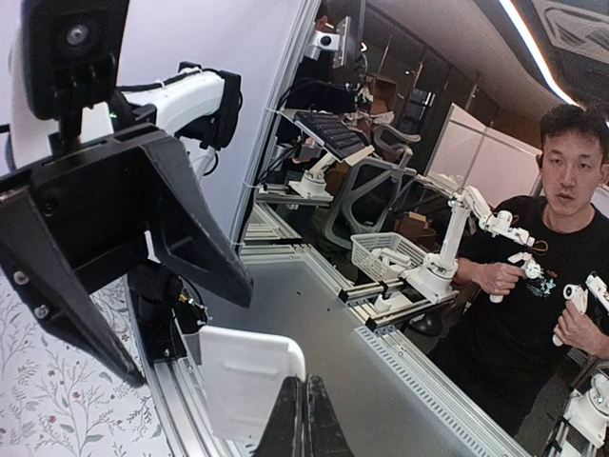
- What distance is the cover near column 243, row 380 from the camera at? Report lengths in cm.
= 9.6
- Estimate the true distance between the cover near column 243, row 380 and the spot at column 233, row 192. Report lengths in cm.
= 69.5
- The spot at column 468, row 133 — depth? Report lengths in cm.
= 342.4
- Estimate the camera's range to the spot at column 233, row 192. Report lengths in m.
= 0.764
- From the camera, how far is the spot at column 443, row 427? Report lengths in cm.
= 50.2
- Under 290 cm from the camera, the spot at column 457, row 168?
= No.
